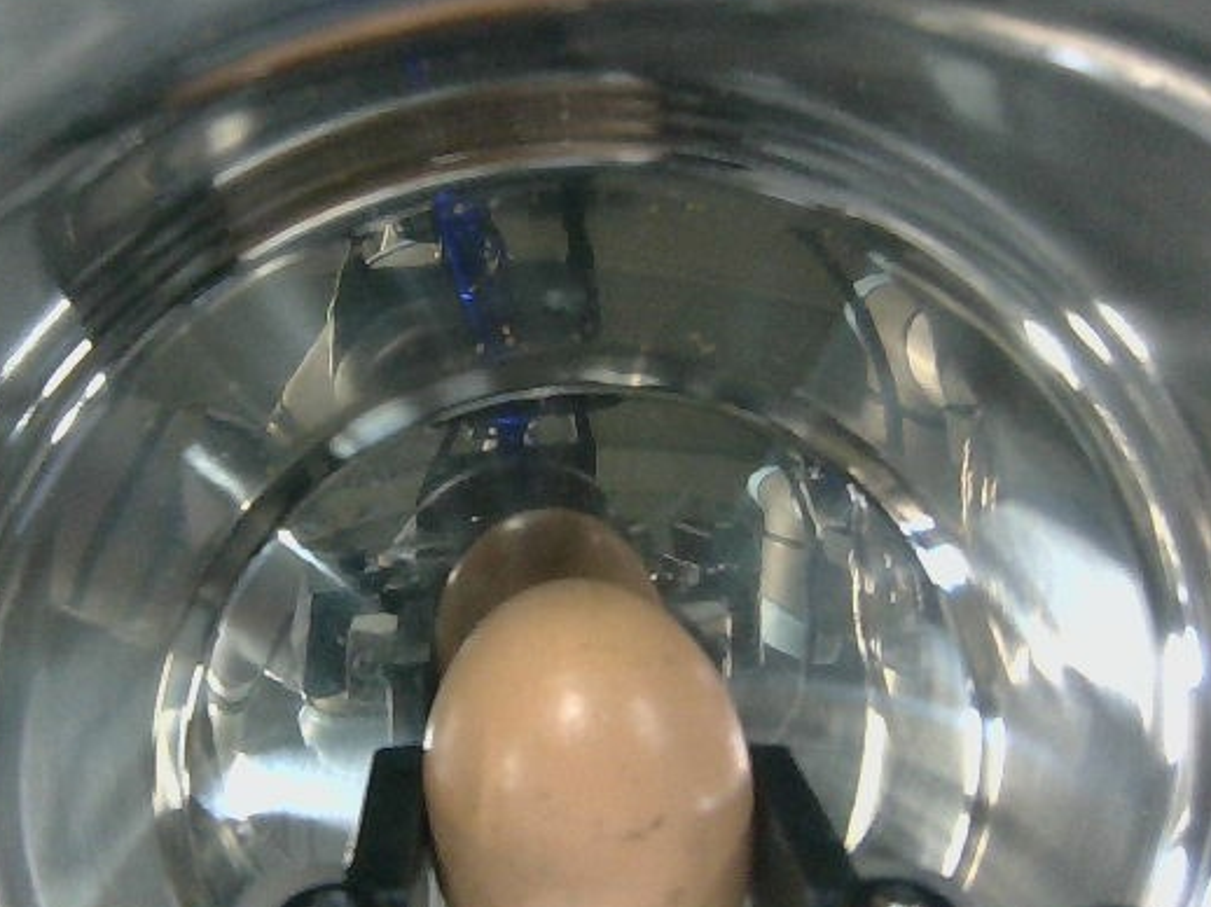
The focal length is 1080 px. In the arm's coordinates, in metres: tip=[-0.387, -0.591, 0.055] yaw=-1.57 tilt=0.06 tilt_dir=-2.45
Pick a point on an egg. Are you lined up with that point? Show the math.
Egg: at (583, 756)
Spot straight below the gripper: (580, 810)
Gap right in the picture ≈ -0.003 m
Gap up in the picture ≈ 0.023 m
Picture right, in the arm's axes = (cos(yaw), sin(yaw)) = (cos(-1.57), sin(-1.57)) = (0.001, -1.000)
Picture up, in the arm's axes = (-sin(yaw), cos(yaw)) = (1.000, 0.001)
Move = gap right × picture right + gap up × picture up = -0.003 × (0.001, -1.000) + 0.023 × (1.000, 0.001) = (0.023, 0.003) m
Goal = tip + move = (-0.387, -0.591) + (0.023, 0.003) = (-0.364, -0.588) m
Distance to move = √(0.023² + 0.003²) = 0.023 m
Lined up (within 0.02 m)? 0.023 ≥ 0.02, so no
